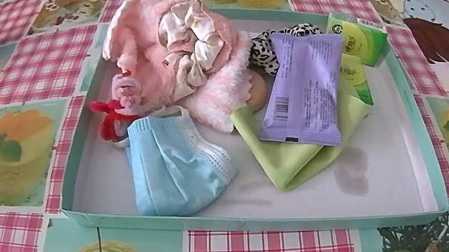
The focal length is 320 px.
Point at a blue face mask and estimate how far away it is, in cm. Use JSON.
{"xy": [175, 169], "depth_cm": 22.3}
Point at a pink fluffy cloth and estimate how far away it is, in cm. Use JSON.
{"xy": [149, 36], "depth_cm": 26.7}
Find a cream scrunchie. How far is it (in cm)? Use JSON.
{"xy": [195, 41], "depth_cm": 25.3}
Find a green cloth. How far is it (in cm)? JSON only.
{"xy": [295, 159], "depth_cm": 22.6}
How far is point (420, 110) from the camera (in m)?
0.272
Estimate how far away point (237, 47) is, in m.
0.241
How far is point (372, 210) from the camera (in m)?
0.224
